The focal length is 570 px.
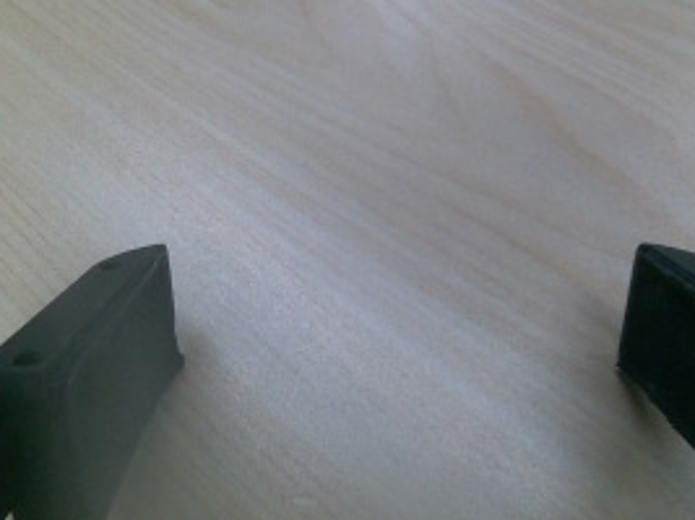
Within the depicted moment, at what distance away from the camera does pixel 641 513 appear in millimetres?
90

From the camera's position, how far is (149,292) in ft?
0.267

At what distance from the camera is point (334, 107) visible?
128mm

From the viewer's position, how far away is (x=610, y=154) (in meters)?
0.122

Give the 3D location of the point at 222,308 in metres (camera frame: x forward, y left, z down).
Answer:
(0.107, 0.023, 0.009)

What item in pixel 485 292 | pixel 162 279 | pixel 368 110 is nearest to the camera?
pixel 162 279

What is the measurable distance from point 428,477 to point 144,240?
7.0 cm

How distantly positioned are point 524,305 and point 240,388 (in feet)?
0.178

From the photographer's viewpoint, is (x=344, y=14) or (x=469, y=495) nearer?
(x=469, y=495)

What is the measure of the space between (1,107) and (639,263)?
5.38 inches

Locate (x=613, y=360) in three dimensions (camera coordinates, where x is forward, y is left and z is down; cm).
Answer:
(10.2, -4.8, 1.8)

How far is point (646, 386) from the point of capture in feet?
0.302

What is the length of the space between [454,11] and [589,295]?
0.081 meters

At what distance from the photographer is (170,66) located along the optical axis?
13.5cm

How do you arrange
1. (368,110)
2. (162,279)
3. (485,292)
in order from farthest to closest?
(368,110) → (485,292) → (162,279)

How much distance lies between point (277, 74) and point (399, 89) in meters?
0.029

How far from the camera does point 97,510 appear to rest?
6.7 cm

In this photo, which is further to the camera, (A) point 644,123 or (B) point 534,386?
(A) point 644,123

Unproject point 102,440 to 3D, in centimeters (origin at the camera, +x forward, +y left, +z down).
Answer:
(6.8, 2.9, 2.2)

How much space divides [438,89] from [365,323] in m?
0.060

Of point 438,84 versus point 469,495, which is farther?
point 438,84

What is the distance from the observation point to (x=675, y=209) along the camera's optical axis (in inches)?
4.55

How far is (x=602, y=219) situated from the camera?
0.115 m
